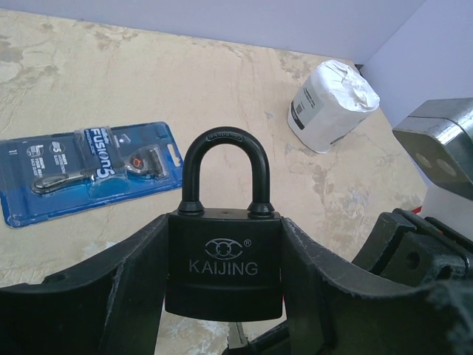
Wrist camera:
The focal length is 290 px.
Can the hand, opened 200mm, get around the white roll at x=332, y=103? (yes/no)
Yes.
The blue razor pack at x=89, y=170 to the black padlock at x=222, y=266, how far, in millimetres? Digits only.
249
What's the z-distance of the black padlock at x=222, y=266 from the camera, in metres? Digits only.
0.125
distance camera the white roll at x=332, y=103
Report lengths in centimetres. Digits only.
43.0
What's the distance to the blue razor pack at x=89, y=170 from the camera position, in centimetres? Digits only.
31.2
